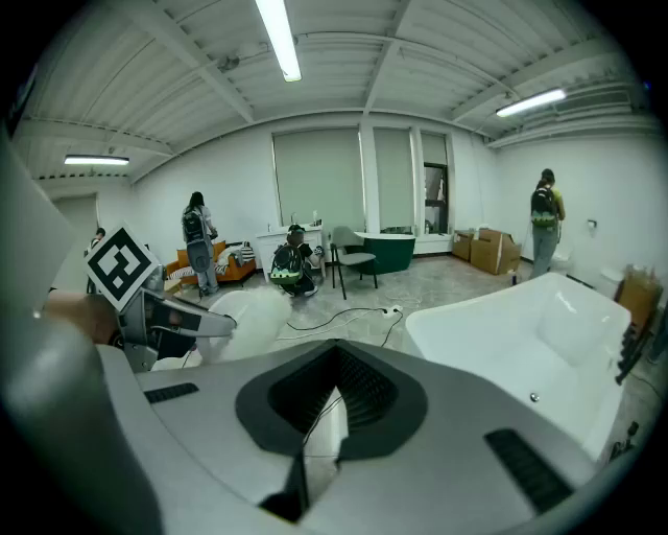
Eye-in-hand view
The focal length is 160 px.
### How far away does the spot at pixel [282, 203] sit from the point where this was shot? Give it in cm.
264.8 cm

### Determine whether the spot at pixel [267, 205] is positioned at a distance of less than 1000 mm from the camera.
no

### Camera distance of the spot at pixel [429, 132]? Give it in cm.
229.2 cm

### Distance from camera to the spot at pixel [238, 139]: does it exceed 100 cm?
yes

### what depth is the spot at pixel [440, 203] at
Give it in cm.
287.1 cm

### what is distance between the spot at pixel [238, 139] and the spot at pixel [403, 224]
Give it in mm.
3526 mm

